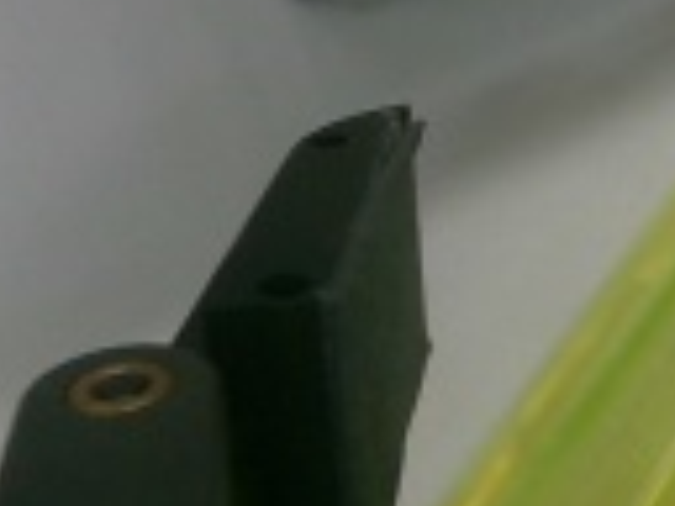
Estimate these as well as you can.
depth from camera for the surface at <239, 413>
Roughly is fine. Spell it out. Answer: eight centimetres
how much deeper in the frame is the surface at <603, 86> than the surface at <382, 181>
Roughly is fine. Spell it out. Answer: eleven centimetres
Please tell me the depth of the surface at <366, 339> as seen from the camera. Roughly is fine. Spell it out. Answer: nine centimetres
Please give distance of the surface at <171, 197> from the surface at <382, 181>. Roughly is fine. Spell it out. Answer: eleven centimetres
